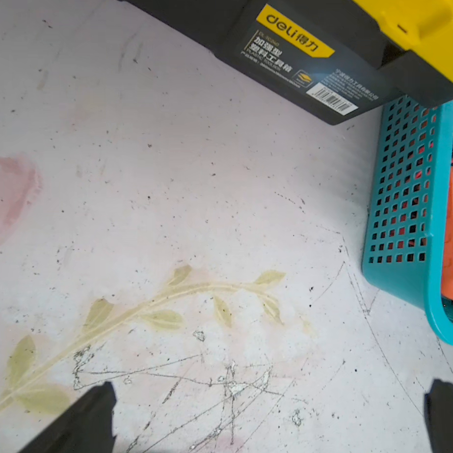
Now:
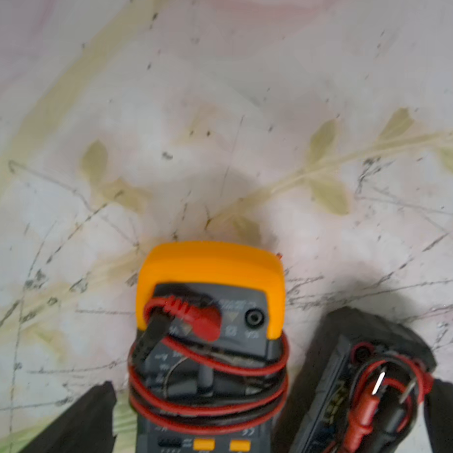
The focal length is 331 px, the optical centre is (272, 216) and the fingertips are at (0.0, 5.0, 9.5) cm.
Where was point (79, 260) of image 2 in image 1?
out of view
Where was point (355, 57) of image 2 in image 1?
[35, 277]
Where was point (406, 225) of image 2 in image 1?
[138, 389]
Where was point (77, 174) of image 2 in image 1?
out of view
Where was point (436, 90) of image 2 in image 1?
[127, 273]
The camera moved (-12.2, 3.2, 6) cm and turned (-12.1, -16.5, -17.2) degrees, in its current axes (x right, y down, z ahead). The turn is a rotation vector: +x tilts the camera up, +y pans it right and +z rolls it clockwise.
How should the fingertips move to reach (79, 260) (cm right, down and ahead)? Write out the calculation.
Match in image 1: out of view, so can't triangulate
Depth by eye ≈ 16.7 cm
Right of the camera = (x − centre x) × depth / focal length = (79 − 272) × 16.7 / 331 = -9.7 cm
Down from the camera = (y − centre y) × depth / focal length = (260 − 216) × 16.7 / 331 = 2.2 cm
Offset = (right, down, depth) − fingertips = (-9.7, 2.2, 16.7) − (0.0, 5.0, 9.5) = (-9.7, -2.8, 7.2) cm
Between the fingers? no
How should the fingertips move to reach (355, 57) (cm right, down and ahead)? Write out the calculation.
Match in image 1: (35, 277)
Lens distortion: small
With the camera's turn undone = (35, 277) rotated by (12.1, 16.5, 17.2) degrees = (159, 154)
Disparity in x = 159 − 355 = -196 px
Pixels from centre = 159 − 272 = -113 px
Depth = (focal length × move right − pixels from centre × move ahead) / disparity = (331 × (-12.2) − (-113) × 6) / (-196) = (-4038.2 − (-678)) / (-196) = -3360.2 / (-196) = 17.1 cm
Right of the camera ≈ 4.3 cm
Down from the camera ≈ -7.7 cm
Offset = (right, down, depth) − fingertips = (4.3, -7.7, 17.1) − (0.0, 5.0, 9.5) = (4.3, -12.7, 7.6) cm
Between the fingers? no
